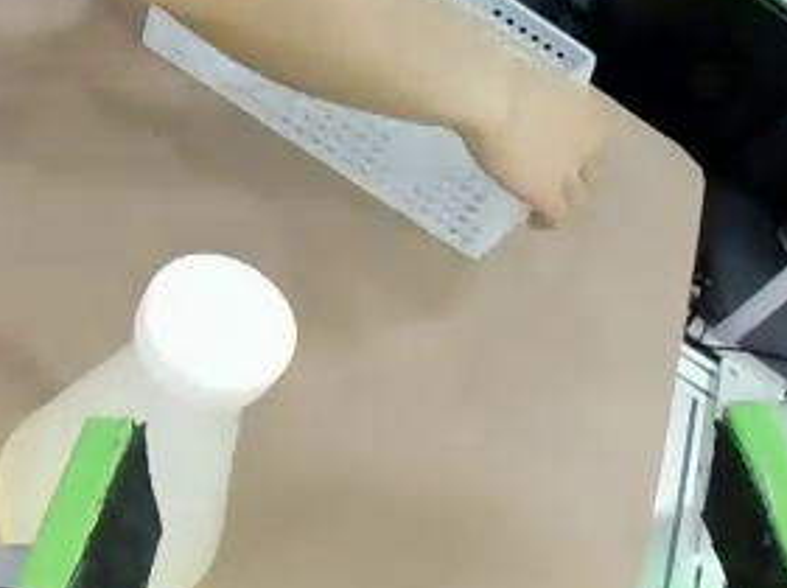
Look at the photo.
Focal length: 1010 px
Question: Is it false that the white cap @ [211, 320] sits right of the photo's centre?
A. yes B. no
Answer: A.

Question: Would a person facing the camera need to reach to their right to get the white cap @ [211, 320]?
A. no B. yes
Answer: B.

